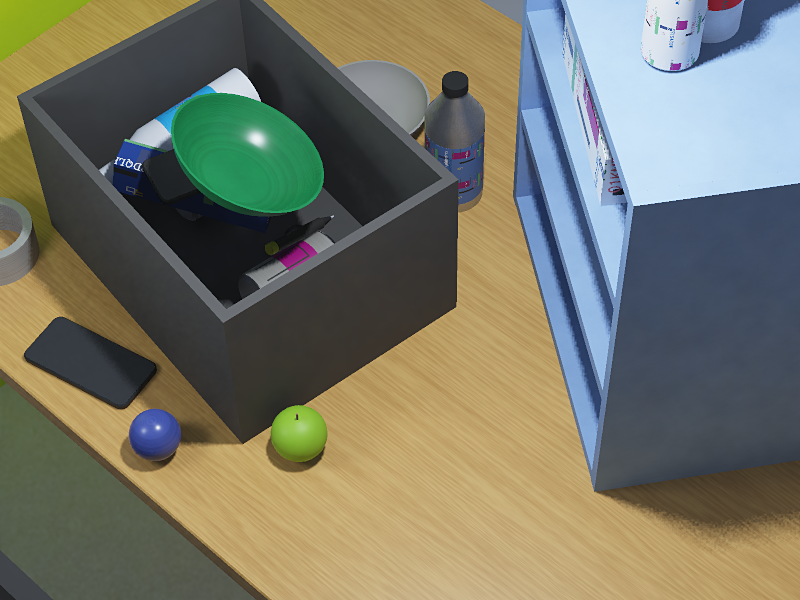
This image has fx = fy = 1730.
[INFO] the marker at pixel (296, 235) range from camera (cm): 194
[INFO] the ball at pixel (154, 434) range from camera (cm): 183
[INFO] the bowl at pixel (246, 155) range from camera (cm): 191
[INFO] pixel (303, 514) range from camera (cm): 183
[INFO] the phone at pixel (90, 362) range from camera (cm): 194
[INFO] pixel (588, 261) range from camera (cm): 182
[INFO] pixel (312, 137) distance from viewpoint (cm): 205
[INFO] estimated 3D distance, the phone at pixel (90, 362) to the bowl at pixel (246, 155) (cm): 29
